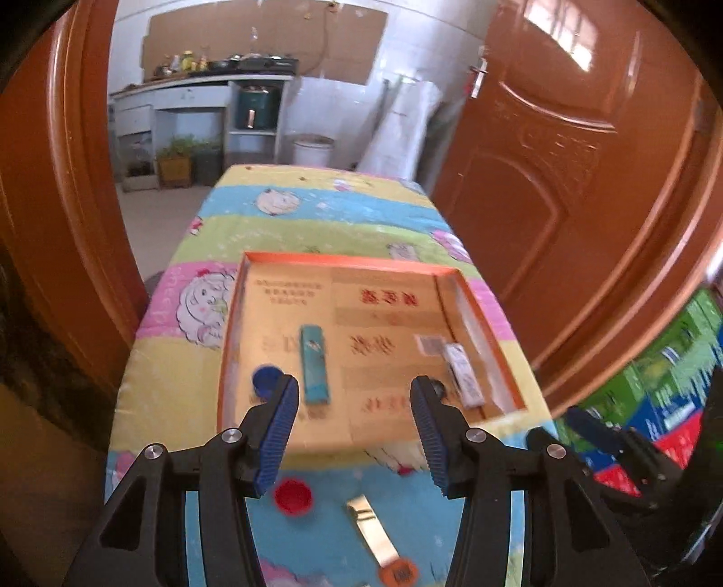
From where the picture was taken, pixel <387, 162> is about 136.3 cm away.
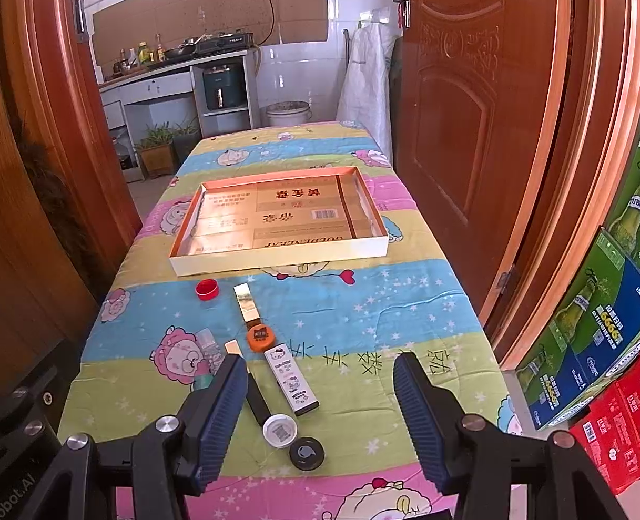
From where the picture was taken, pixel <396, 424> is about 26.2 cm away.
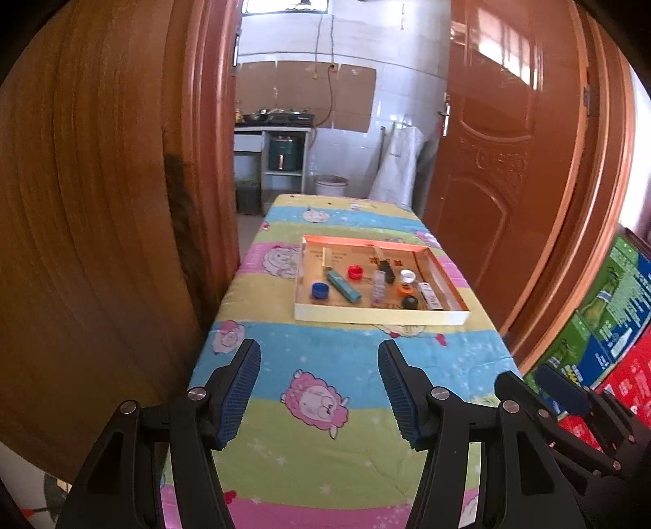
From where the picture was taken, pixel <160, 374> is about 24.2 cm away.
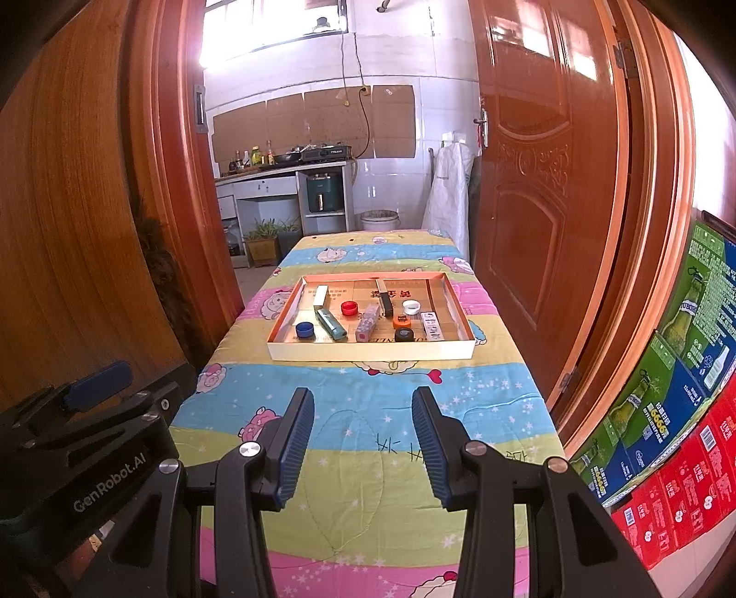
From where the picture was taken, pixel <491, 214> is about 106.7 cm away.
